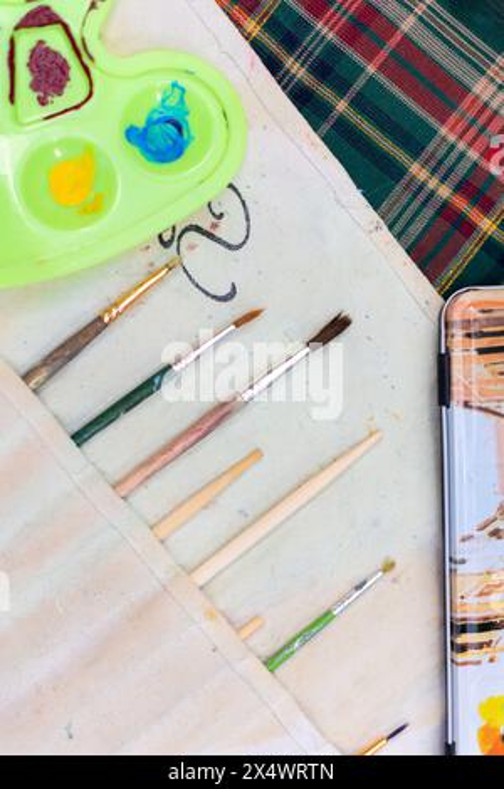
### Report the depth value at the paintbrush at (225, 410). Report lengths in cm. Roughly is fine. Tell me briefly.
About 55 centimeters.

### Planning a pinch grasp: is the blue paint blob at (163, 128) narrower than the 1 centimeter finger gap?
no

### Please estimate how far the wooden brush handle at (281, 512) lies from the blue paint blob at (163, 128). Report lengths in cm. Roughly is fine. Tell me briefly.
About 15 centimeters apart.

